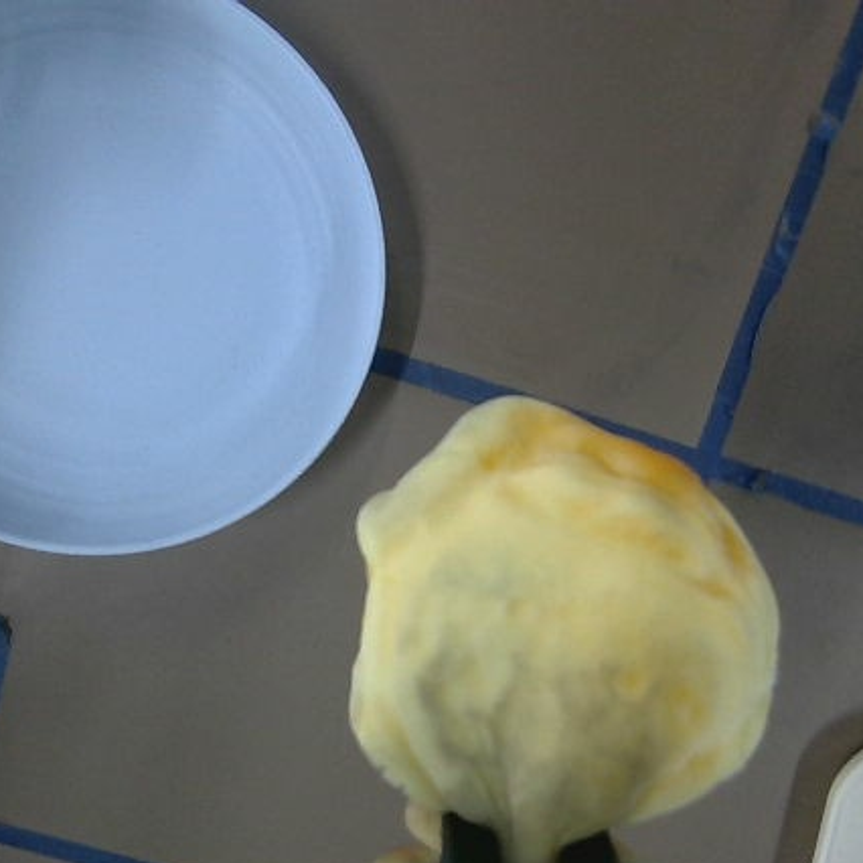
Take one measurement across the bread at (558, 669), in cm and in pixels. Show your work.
Physical size ~ 7.5 cm
Endpoints: (395, 487), (682, 806)
Apparent size = sqrt((682 - 395)**2 + (806 - 487)**2) = 429 px
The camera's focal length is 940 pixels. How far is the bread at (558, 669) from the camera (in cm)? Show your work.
Distance from the camera = focal length * physical size / apparent size = 940 * 7.5 / 429 = 16.4 cm
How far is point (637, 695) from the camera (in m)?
0.146
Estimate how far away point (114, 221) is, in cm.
34.6
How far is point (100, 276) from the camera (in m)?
0.350
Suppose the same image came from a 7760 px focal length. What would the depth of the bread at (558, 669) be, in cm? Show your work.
Distance from the camera = focal length * physical size / apparent size = 7760 * 7.5 / 429 = 135.7 cm
